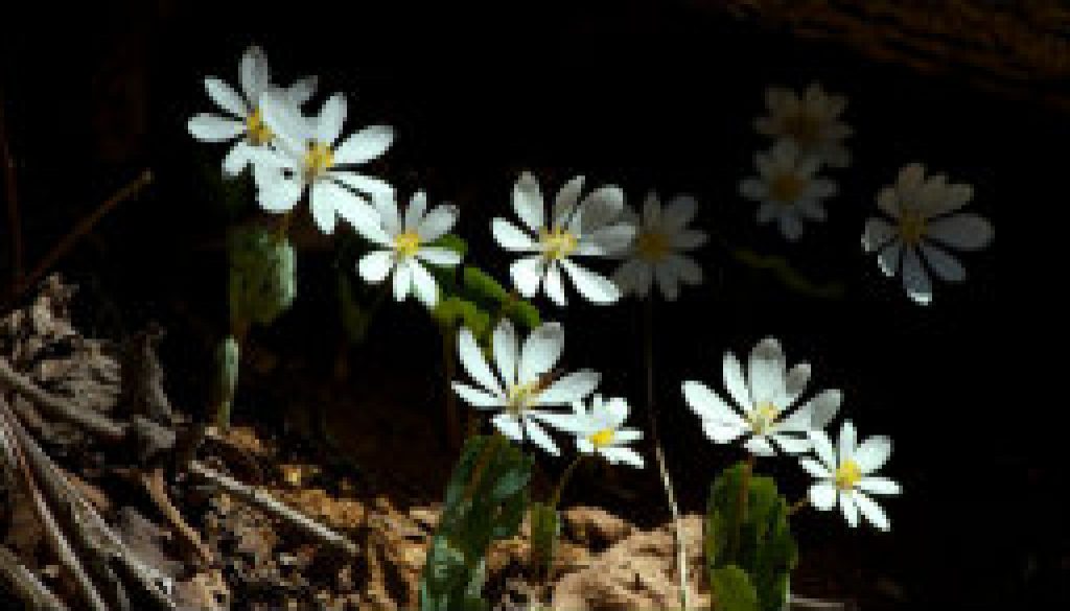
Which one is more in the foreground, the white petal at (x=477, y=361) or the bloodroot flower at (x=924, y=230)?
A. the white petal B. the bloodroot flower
A
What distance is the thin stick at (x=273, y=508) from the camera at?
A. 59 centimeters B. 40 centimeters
A
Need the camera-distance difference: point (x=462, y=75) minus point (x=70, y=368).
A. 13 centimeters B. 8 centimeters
A
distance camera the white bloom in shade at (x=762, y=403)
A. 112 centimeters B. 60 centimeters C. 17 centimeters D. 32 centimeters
B
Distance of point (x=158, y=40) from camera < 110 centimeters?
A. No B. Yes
B
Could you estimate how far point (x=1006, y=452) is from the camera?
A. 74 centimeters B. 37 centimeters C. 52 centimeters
A
